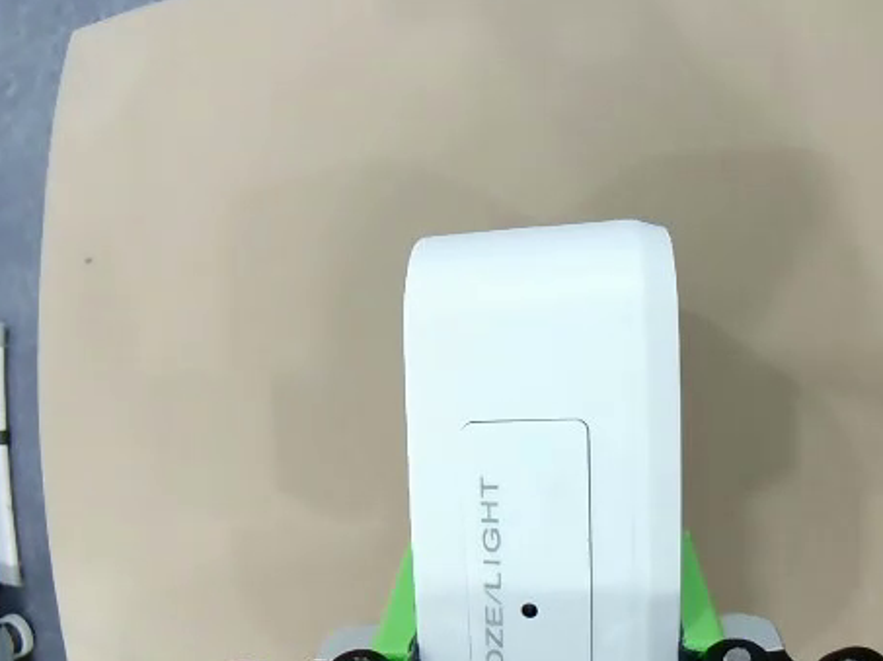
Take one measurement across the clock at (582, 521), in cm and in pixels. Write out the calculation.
Real span ≈ 4.6 cm
Endpoints: (409, 525), (682, 519)
Span in pixels = √((682 - 409)² + (525 - 519)²) = 273 px
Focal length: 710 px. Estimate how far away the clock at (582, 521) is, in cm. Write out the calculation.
Distance = focal length · real span / span in pixels = 710 · 4.6 / 273 = 12.0 cm
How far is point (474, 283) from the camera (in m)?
0.117
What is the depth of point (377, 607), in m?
0.192
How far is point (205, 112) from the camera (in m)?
0.194
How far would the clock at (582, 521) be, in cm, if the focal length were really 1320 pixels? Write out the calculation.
Distance = focal length · real span / span in pixels = 1320 · 4.6 / 273 = 22.2 cm
